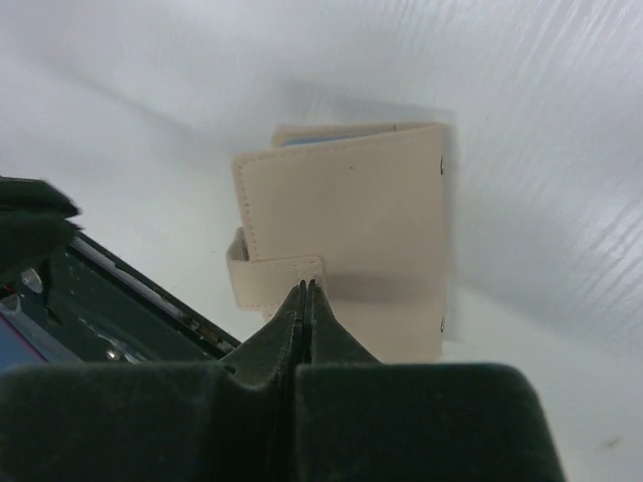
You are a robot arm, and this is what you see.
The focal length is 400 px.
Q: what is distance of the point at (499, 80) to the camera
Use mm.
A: ~137 mm
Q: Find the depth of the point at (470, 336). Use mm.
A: ~182 mm
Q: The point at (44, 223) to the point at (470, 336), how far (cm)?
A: ~17.0 cm
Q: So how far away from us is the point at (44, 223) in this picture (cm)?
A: ~10.9 cm
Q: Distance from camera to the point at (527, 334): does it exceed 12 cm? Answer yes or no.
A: yes
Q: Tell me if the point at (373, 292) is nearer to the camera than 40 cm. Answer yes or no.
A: yes
